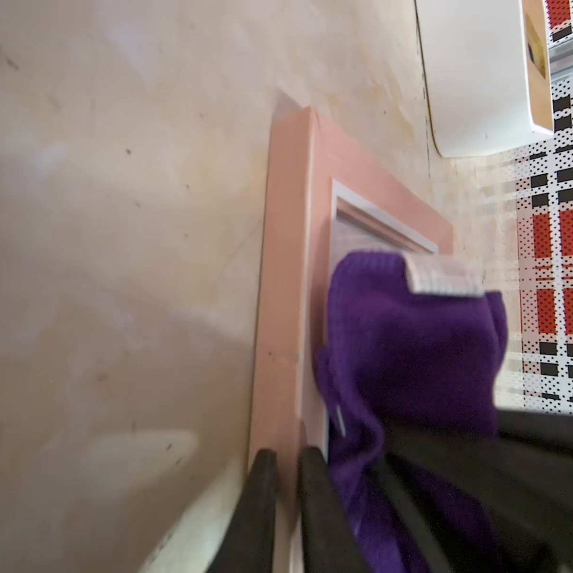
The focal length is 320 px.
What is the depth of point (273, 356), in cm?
10.4
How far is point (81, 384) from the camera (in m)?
0.071
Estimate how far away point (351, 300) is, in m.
0.103
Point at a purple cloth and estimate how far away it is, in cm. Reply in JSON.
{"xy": [409, 361], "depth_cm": 10.3}
